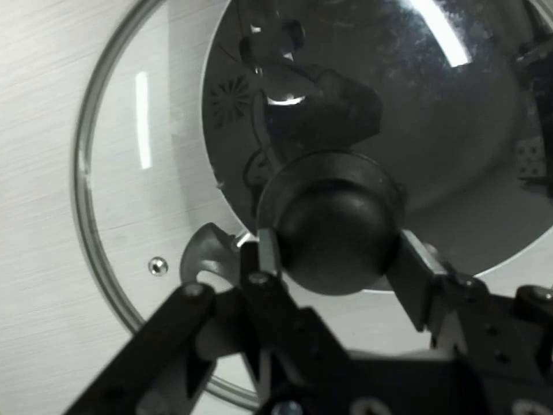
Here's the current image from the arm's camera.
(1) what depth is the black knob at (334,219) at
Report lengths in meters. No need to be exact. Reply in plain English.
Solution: The z-distance from the camera to the black knob at (334,219) is 0.16 meters.
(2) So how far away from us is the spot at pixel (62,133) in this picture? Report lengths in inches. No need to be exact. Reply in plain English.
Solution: Looking through the camera, the spot at pixel (62,133) is about 16 inches away.
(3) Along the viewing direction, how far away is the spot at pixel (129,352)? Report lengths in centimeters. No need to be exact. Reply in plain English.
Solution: From the lens, the spot at pixel (129,352) is about 9 centimeters away.
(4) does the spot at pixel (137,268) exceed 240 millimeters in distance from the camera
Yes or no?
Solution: yes
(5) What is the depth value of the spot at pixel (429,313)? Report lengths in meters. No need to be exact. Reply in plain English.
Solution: From the viewpoint of this photo, the spot at pixel (429,313) is 0.14 meters away.
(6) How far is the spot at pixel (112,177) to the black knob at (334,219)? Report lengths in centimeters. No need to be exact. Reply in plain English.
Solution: Between the spot at pixel (112,177) and the black knob at (334,219), the distance is 32 centimeters.
